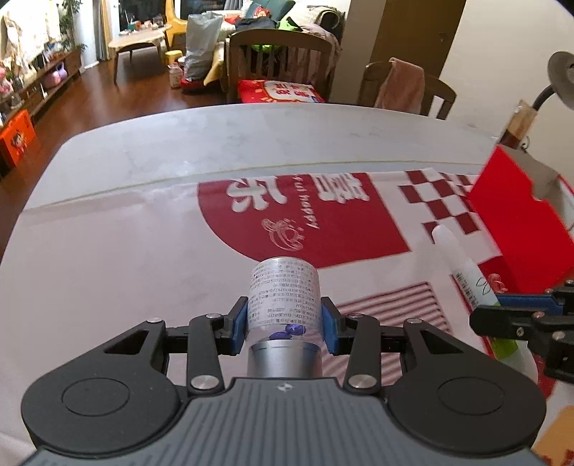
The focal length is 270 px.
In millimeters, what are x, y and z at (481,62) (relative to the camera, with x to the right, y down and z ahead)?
(779, -700, 661)

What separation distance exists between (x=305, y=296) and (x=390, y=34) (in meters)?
2.272

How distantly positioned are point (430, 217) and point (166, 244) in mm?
303

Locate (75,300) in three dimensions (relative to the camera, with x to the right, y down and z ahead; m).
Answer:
(-0.188, 0.054, 0.184)

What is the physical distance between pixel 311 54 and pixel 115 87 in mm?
2204

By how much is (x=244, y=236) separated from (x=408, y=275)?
166mm

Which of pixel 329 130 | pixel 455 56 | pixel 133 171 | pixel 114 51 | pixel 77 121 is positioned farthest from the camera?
pixel 114 51

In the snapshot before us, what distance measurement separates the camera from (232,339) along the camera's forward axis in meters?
0.098

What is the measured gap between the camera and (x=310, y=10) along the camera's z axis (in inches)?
55.31

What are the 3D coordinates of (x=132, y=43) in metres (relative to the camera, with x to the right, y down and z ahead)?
(-1.552, -2.019, 1.864)

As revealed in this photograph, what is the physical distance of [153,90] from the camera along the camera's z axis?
1.989m

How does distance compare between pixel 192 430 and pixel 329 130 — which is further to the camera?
pixel 329 130

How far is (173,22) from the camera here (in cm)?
262.7

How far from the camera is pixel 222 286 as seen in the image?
0.217m

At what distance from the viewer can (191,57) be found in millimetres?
1750

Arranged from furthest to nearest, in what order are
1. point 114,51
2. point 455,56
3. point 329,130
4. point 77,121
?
point 114,51, point 77,121, point 455,56, point 329,130

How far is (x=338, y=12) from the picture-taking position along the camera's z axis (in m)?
1.349

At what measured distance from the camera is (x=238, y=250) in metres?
0.241

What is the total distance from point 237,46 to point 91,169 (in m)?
0.899

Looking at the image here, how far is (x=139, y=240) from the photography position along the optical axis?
0.762 ft

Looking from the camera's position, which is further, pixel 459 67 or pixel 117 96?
pixel 117 96

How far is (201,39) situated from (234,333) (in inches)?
91.27

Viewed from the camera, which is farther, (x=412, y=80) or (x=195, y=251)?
(x=412, y=80)
